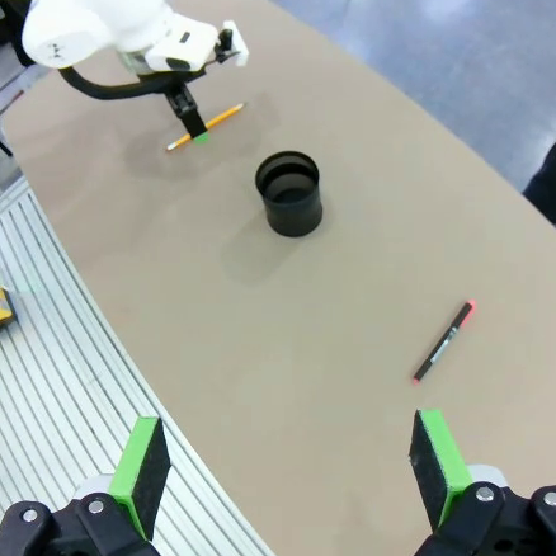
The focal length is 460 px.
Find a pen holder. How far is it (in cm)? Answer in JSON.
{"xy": [286, 174], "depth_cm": 61.8}
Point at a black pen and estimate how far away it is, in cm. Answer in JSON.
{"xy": [466, 311], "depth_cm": 58.3}
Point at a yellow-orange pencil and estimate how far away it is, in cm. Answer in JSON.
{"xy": [226, 114], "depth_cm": 73.2}
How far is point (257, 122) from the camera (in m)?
0.726
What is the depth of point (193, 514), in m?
0.677
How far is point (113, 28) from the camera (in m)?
0.437
